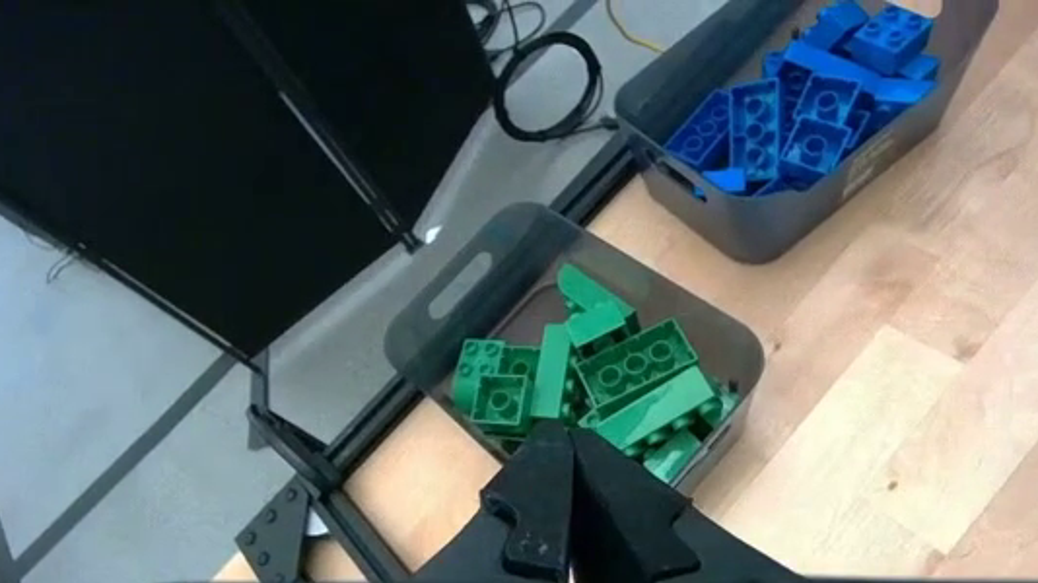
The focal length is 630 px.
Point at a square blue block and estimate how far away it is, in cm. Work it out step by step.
Location: (755, 96)
Edge pixels: (756, 82), (756, 181)
Size in the image = 181 - 82 = 99 px
Real size ≈ 6.9 cm
Depth = focal length × real size / size in the image = 630 × 6.9 / 99 = 43.9 cm
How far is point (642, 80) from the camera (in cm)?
42.2
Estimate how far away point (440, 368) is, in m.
0.446
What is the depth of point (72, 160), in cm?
114.4
